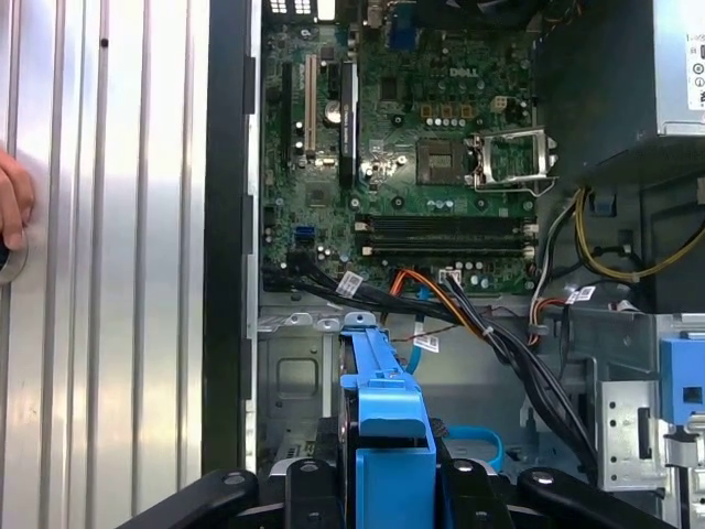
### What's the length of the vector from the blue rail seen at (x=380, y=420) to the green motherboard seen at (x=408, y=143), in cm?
32 cm

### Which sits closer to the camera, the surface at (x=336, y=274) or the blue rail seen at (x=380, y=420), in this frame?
The blue rail seen at (x=380, y=420)

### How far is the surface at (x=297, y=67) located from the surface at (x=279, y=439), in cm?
33 cm

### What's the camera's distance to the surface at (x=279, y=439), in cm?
39 cm

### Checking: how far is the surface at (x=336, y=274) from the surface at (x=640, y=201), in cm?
30 cm

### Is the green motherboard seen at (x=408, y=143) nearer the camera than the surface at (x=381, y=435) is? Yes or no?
No

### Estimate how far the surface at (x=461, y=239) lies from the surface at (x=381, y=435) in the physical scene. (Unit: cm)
29 cm

